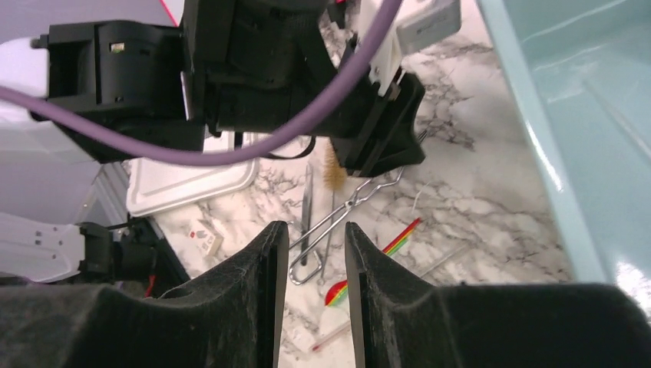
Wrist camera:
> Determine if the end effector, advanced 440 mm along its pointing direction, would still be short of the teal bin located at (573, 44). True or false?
False
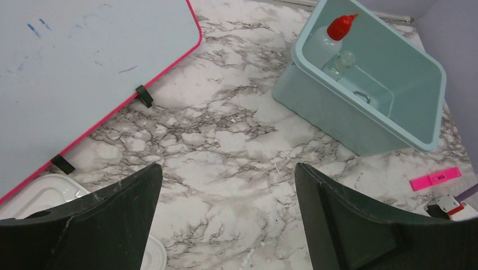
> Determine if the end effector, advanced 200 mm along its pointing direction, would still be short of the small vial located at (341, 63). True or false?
True
